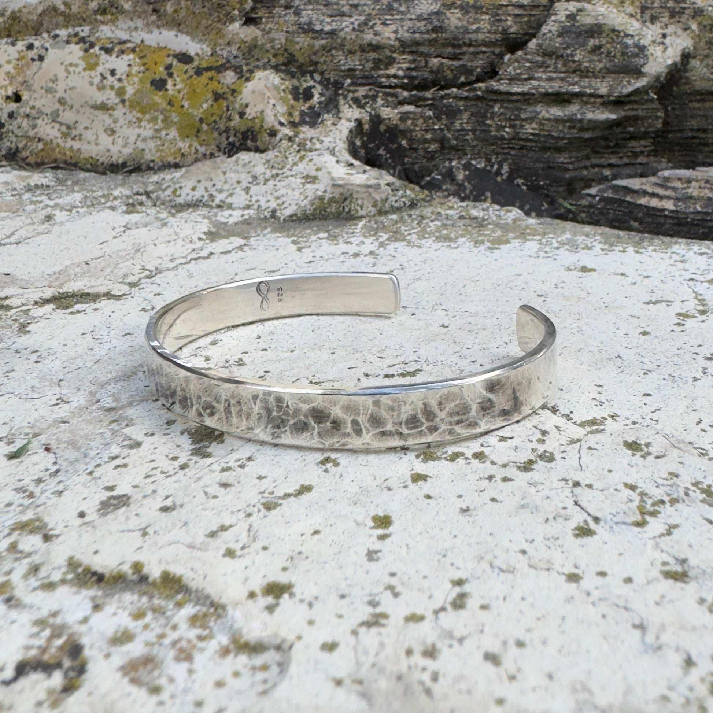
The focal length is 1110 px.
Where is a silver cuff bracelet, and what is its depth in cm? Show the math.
Location: (337, 406)
Endpoints: (149, 352), (554, 395)
Apparent size = sqrt((554 - 149)**2 + (395 - 352)**2) = 407 px
Physical size ~ 6.3 cm
Depth = focal length * physical size / apparent size = 1110 * 6.3 / 407 = 17.2 cm
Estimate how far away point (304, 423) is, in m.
0.17
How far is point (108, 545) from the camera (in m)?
0.15
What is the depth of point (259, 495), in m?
0.16
